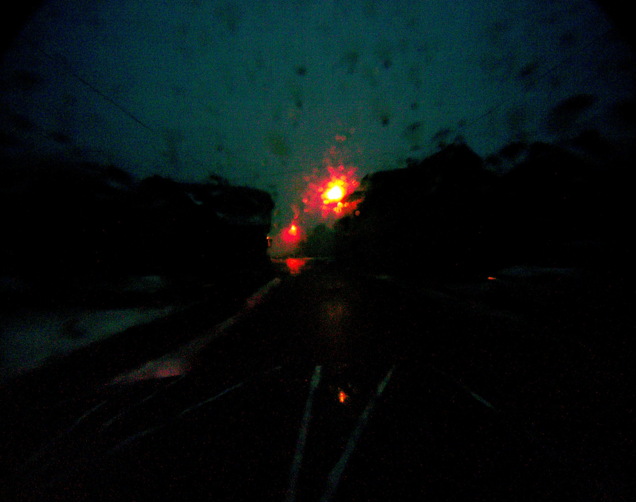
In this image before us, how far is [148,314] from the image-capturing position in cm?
564

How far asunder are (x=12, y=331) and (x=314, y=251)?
2649 inches

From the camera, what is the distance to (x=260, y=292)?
9.19 m

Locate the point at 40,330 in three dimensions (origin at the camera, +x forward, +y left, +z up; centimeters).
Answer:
(441, 550, -151)

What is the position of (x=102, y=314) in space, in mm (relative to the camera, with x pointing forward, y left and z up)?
(5376, 5208, -1468)

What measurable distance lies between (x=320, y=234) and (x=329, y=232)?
363cm

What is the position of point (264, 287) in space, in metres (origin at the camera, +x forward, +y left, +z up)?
(10.52, 2.57, -1.60)

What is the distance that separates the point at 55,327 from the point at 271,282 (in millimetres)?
8776

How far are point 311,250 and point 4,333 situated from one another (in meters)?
67.1

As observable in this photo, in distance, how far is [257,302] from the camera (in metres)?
6.81

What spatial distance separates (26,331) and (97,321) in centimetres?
97

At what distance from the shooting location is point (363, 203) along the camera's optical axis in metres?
27.7

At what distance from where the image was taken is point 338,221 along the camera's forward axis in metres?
32.0

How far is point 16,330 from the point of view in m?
4.35

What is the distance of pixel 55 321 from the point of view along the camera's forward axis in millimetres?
4921

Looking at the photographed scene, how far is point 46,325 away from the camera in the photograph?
182 inches

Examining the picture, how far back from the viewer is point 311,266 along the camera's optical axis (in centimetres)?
2689
